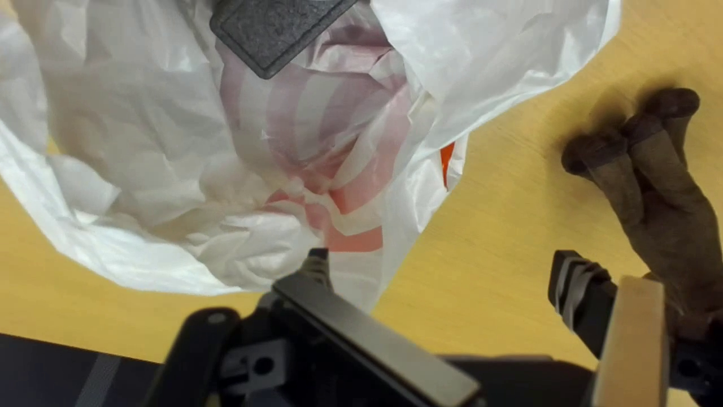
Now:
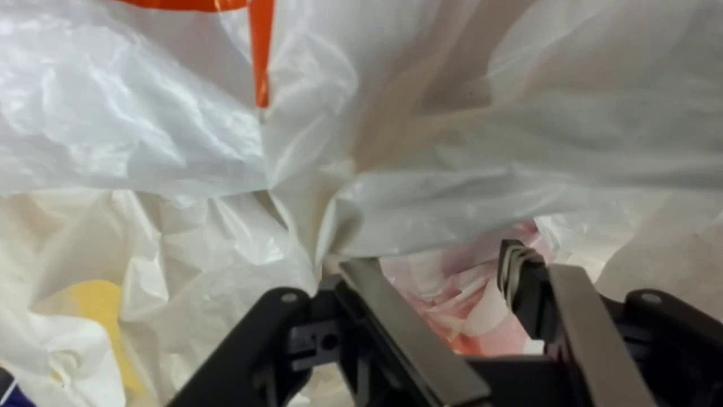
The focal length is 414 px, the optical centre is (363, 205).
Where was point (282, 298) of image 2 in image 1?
on the gripper
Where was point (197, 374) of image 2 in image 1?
on the gripper
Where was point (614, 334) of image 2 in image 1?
on the gripper
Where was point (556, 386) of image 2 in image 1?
on the gripper
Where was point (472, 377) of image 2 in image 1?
on the gripper
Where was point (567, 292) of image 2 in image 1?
on the gripper
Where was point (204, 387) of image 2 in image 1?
on the gripper
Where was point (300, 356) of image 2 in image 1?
on the gripper
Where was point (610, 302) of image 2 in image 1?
on the gripper
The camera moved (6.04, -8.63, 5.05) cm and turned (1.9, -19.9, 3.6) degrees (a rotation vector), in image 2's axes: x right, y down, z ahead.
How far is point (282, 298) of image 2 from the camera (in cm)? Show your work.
Same point in image 1: it moves with the camera, so can't triangulate
Estimated depth ≈ 11.7 cm
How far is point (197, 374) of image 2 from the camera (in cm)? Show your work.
Same point in image 1: it moves with the camera, so can't triangulate
Estimated depth ≈ 8.6 cm
